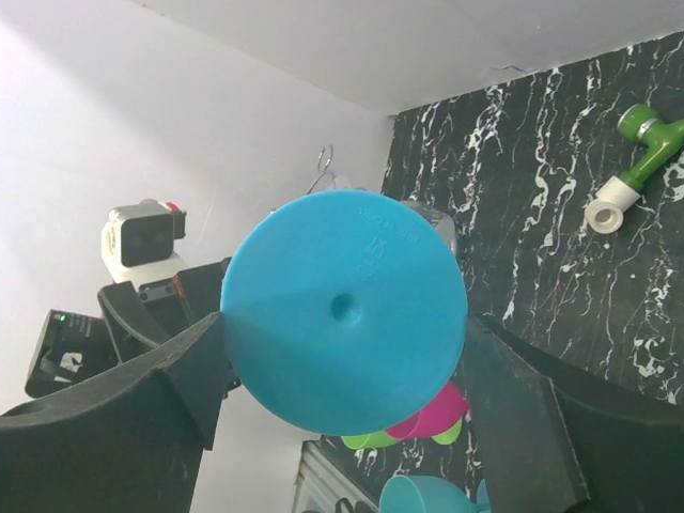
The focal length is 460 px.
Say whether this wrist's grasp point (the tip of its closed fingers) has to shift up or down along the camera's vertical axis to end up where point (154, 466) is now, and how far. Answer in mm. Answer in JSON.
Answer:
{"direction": "down", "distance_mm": 19}

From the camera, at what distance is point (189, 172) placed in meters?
0.843

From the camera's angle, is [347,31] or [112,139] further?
[112,139]

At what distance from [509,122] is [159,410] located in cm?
72.9

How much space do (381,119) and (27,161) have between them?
66.5 centimetres

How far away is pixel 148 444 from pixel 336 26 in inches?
29.12

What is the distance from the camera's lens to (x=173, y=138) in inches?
32.44

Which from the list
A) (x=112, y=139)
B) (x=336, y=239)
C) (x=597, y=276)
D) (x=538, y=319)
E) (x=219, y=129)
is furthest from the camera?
(x=219, y=129)

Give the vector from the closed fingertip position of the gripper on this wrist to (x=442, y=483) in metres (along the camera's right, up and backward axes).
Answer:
(0.114, -0.241, -0.376)

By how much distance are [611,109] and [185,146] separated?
0.672m

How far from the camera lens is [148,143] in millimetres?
804

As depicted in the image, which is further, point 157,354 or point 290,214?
point 290,214

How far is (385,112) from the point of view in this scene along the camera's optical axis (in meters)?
1.007

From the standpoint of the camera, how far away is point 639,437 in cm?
5.5

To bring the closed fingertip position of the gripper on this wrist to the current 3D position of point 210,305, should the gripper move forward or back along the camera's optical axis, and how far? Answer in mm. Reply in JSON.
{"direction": "forward", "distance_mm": 215}

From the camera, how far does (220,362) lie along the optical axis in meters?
0.131

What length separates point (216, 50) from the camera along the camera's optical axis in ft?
2.775

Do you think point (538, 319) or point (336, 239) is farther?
point (538, 319)

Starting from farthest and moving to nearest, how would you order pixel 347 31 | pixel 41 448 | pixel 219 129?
1. pixel 219 129
2. pixel 347 31
3. pixel 41 448

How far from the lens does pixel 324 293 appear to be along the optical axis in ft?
0.444

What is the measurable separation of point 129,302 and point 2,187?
0.563 metres

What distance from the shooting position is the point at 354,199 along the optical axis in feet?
0.442

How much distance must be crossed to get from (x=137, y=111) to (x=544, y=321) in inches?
28.38

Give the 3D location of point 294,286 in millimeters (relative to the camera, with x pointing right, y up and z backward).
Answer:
(-14, -9, -135)

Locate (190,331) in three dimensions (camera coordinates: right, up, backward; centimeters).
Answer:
(-4.0, -2.0, -12.2)

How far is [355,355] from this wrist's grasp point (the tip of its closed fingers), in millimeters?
16

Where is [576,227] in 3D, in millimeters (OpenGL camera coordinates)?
(298, 37, -580)
